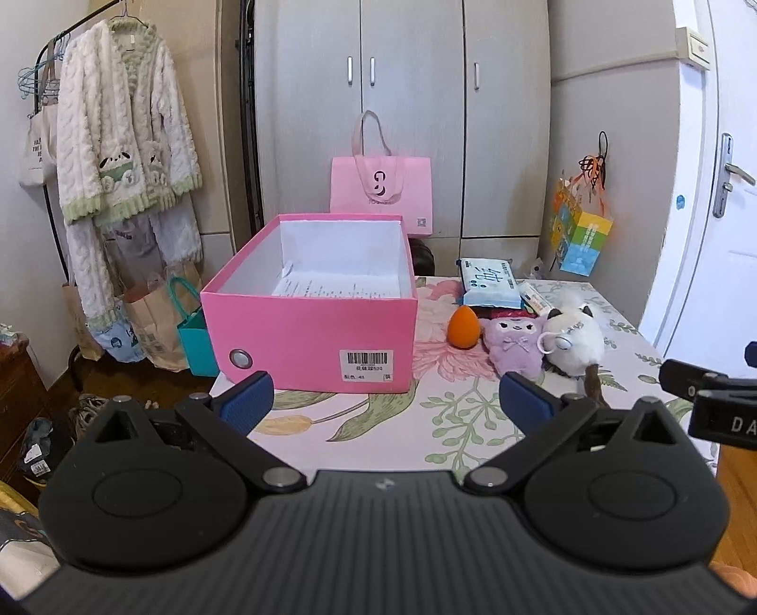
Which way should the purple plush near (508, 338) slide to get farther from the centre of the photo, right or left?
right

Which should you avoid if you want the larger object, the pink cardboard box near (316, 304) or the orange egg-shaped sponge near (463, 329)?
the orange egg-shaped sponge

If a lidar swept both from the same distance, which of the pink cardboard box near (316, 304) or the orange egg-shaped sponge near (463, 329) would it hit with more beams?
the pink cardboard box

